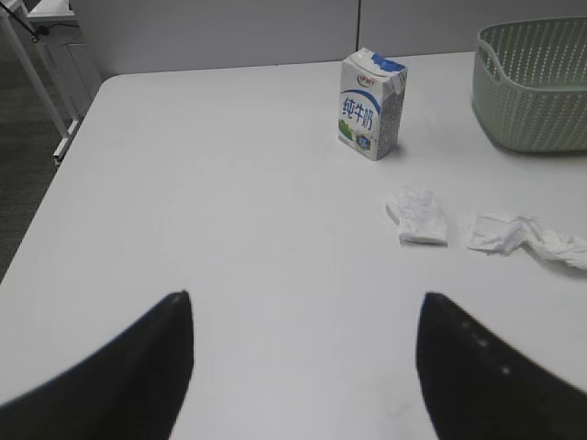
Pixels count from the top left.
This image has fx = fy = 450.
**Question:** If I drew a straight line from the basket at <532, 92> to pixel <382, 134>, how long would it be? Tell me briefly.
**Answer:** About 15.4 cm.

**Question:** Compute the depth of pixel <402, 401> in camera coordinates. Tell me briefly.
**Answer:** It's 34.0 cm away.

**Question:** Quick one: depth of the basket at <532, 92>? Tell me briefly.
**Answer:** Maybe 46.3 cm.

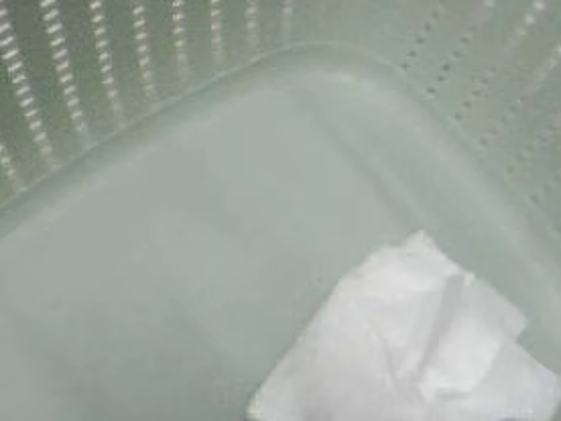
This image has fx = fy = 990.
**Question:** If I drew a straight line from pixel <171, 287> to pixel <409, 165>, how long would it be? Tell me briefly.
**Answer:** About 10.2 cm.

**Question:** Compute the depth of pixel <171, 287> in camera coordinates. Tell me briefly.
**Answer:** It's 35.6 cm away.

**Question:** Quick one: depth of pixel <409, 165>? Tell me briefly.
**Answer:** Maybe 38.4 cm.

